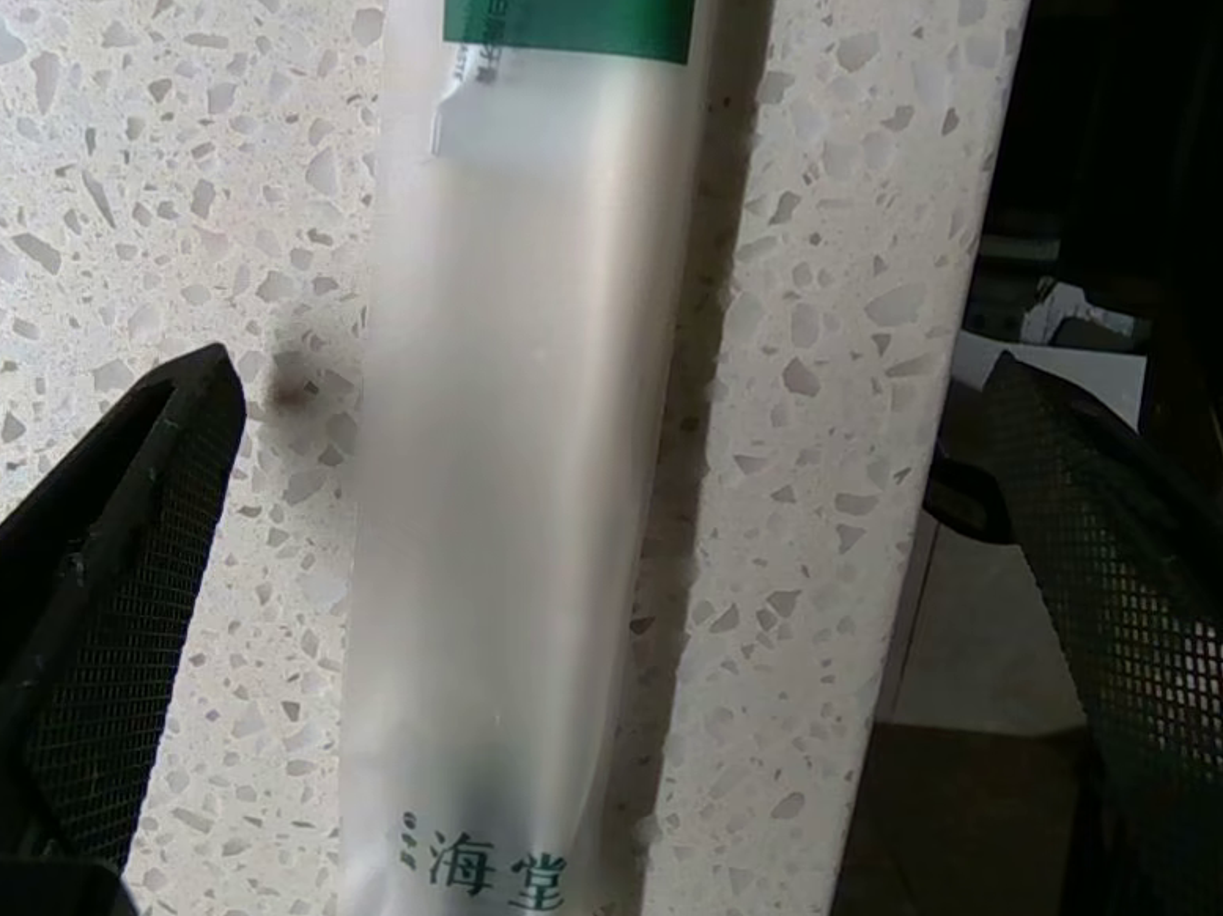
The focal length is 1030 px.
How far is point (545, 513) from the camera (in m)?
0.126
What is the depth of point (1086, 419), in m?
0.101
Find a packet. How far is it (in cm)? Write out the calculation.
Pixel: (515, 490)
Opposite edges: (362, 389), (658, 418)
Apparent size = sqrt((658 - 362)^2 + (418 - 389)^2) = 297 px
Actual size: about 3.6 cm
Distance from the camera = focal length * actual size / apparent size = 1030 * 3.6 / 297 = 12.5 cm
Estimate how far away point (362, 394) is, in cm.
13.0
